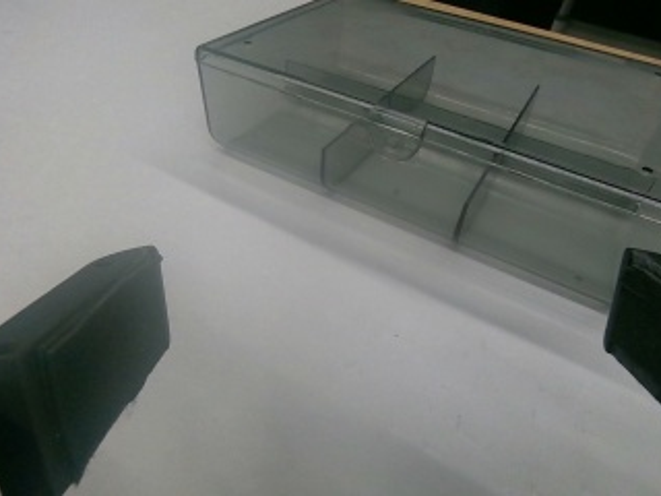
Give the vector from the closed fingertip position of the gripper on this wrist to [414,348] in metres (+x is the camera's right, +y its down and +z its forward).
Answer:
(0.013, 0.025, 0.030)

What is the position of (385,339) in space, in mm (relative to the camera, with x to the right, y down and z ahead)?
(18, 29, 143)

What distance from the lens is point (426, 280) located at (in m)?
0.163

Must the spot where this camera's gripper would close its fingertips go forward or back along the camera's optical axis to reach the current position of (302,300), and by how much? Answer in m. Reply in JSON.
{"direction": "forward", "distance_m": 0.041}

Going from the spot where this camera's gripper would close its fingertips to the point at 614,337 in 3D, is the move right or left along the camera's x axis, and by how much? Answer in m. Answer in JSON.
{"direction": "right", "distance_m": 0.039}

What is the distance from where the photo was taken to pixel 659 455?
0.121 m

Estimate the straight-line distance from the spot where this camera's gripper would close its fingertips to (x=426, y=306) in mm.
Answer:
49

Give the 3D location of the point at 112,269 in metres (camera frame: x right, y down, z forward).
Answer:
(-0.035, 0.004, 0.074)

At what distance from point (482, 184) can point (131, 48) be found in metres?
0.254

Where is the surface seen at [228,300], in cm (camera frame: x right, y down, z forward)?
(-3.4, 1.8, 15.1)

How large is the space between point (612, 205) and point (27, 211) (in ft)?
0.675

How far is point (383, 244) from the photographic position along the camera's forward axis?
17.5 cm

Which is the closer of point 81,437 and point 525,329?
point 81,437

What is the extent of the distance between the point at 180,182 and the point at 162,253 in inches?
1.69

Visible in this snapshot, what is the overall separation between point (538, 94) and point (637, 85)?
1.71 inches

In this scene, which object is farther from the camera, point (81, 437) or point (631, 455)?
point (631, 455)

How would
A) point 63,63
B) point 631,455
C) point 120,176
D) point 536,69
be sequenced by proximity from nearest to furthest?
point 631,455, point 120,176, point 536,69, point 63,63

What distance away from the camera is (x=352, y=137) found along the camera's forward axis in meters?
0.163

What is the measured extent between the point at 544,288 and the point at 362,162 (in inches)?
3.24

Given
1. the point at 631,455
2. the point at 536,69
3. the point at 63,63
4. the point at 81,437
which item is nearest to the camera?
the point at 81,437

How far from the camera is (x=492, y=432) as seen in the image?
4.84 inches

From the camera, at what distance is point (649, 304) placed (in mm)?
73

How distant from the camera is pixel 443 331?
0.482 ft

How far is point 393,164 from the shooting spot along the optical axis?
0.532 feet

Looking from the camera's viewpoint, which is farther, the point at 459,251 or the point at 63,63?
the point at 63,63

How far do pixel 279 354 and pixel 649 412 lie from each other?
0.113 metres

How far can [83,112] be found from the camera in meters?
0.232
